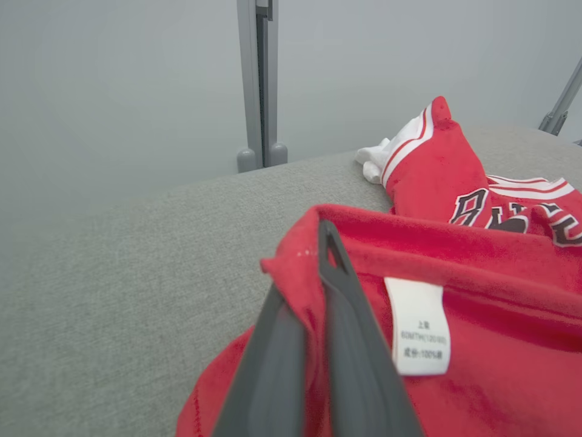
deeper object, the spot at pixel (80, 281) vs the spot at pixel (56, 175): the spot at pixel (56, 175)
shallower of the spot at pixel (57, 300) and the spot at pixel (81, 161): the spot at pixel (57, 300)
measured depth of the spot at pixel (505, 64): 0.726 m
